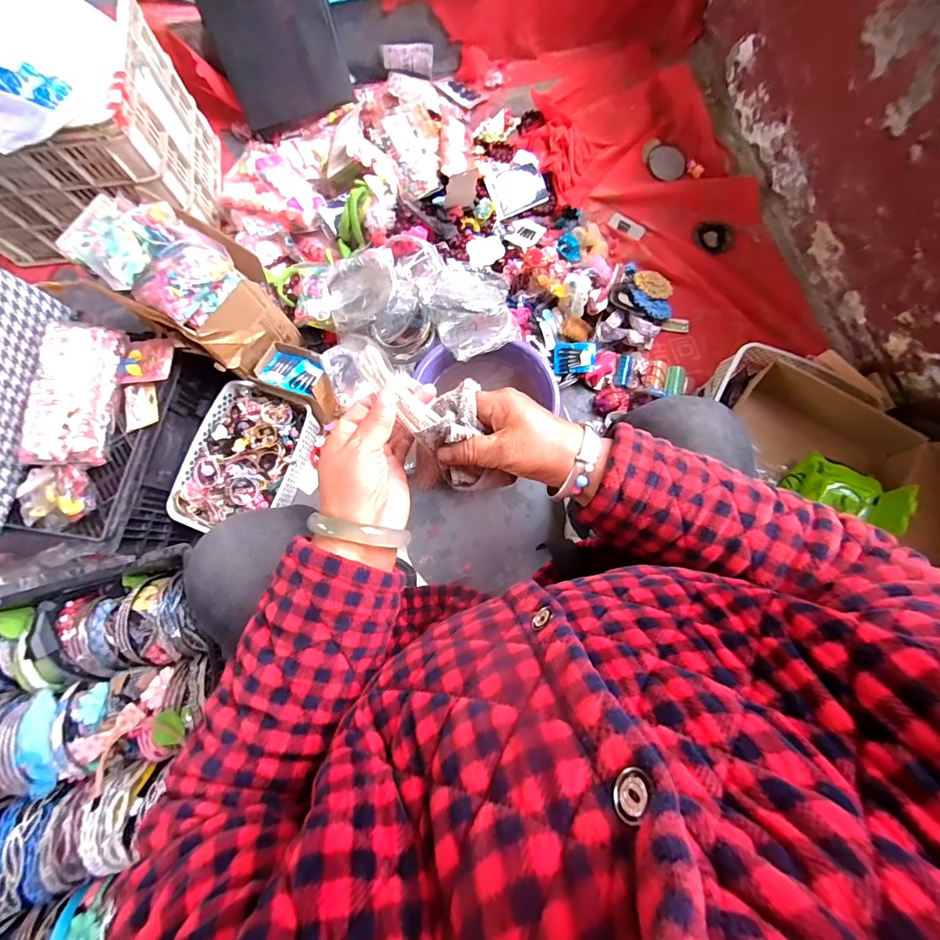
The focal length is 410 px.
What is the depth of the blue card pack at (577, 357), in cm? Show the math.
Endpoints: (552, 358), (595, 358)
Actual size ≈ 9.5 cm
Apparent size = 595 − 552 = 43 px
Distance = focal length × actual size ÷ apparent size = 410 × 9.5 ÷ 43 = 90.6 cm
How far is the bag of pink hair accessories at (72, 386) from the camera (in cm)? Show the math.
Endpoints: (80, 323), (55, 465)
Actual size ≈ 23.4 cm
Apparent size = √((80 − 55)² + (465 − 323)²) = 144 px
Distance = focal length × actual size ÷ apparent size = 410 × 23.4 ÷ 144 = 66.6 cm
